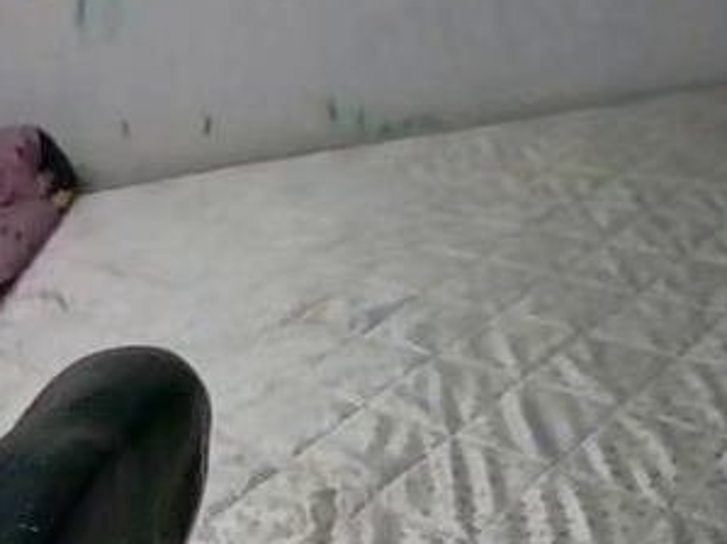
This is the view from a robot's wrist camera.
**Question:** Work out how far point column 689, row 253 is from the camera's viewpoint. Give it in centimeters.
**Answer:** Maybe 99.4 centimeters.

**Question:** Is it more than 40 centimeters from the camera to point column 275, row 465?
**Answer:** Yes.

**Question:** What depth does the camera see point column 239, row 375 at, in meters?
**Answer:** I'd estimate 0.936 meters.

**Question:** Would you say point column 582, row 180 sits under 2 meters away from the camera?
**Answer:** Yes.

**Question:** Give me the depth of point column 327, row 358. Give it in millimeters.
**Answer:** That's 933 millimeters.

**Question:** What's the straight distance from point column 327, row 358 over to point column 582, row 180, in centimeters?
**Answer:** They're about 45.9 centimeters apart.

